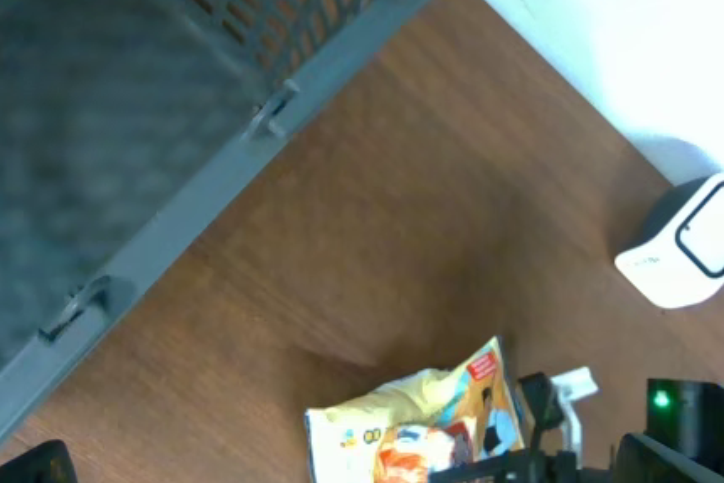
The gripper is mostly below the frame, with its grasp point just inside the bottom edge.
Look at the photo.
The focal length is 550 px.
Does the end effector need a leftward or rightward shift to align with the basket at (53,111)?
Answer: Left, judging by the image.
What distance along the pointing axis separates the jaws from the basket at (53,111)? No need to be exact.
Answer: I'd say 369 mm.
